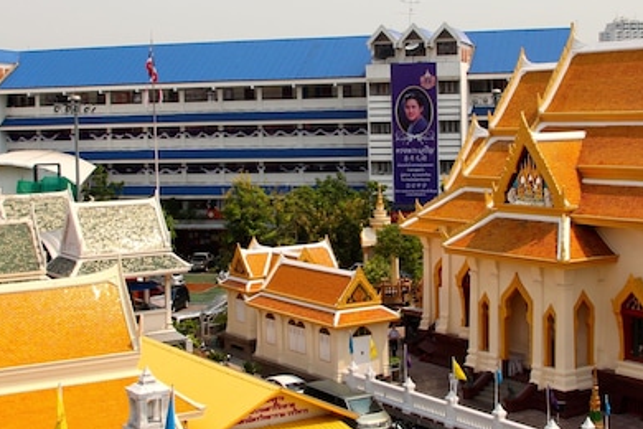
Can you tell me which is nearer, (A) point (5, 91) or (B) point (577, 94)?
(B) point (577, 94)

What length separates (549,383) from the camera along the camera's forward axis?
2869 cm

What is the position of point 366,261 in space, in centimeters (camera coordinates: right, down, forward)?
(181, 186, 4450)

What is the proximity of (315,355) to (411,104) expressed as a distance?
1191 inches

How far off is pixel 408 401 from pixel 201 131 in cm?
4214

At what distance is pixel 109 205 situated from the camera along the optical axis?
38.5 m

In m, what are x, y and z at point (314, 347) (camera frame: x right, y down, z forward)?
(-0.21, 3.89, 33.11)

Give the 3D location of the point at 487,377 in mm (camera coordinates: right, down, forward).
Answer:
(4530, 4424, 30650)

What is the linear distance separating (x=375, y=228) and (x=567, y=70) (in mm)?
14248

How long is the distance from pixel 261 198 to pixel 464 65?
1600 centimetres

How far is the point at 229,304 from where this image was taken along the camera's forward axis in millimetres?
38071

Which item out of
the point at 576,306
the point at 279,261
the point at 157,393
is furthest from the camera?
the point at 279,261

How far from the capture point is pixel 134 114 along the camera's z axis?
70609 millimetres

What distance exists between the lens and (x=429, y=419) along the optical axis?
28823 millimetres

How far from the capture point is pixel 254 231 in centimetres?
4944

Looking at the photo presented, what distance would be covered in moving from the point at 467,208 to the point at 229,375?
1595cm

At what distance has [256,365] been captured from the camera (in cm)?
3450

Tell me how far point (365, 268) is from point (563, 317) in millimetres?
15465

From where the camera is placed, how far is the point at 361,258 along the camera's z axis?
48514 millimetres

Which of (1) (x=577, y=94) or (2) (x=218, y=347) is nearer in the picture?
(1) (x=577, y=94)

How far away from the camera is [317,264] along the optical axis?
36084mm

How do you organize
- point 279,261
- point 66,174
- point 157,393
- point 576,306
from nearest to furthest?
point 157,393 < point 576,306 < point 279,261 < point 66,174
